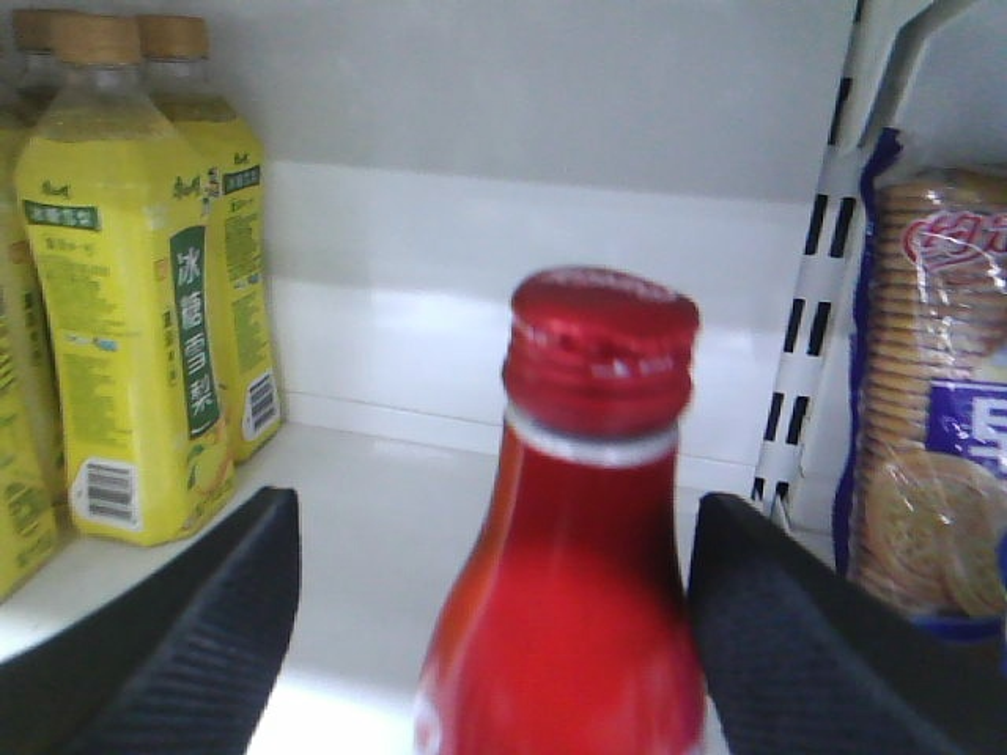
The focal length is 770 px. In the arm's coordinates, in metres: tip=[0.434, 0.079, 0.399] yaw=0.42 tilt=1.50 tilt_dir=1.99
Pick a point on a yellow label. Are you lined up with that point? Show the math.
Yellow label: pixel (114, 205)
Where the gripper would land if lowered straight down: (504, 547)
Gap right in the image ≈ -0.142 m
Gap up in the image ≈ 0.188 m
Image right, in the arm's axes = (cos(yaw), sin(yaw)) = (cos(0.42), sin(0.42)) = (0.913, 0.408)
Image up, in the arm's axes = (-sin(yaw), cos(yaw)) = (-0.408, 0.913)
Move = gap right × image right + gap up × image up = -0.142 × (0.913, 0.408) + 0.188 × (-0.408, 0.913) = (-0.206, 0.114) m
New position = tip + move = (0.434, 0.079) + (-0.206, 0.114) = (0.228, 0.193) m
Distance to move = √((-0.206)² + 0.114²) = 0.235 m
Lined up (within 0.02 m)? 0.235 ≥ 0.02, so no
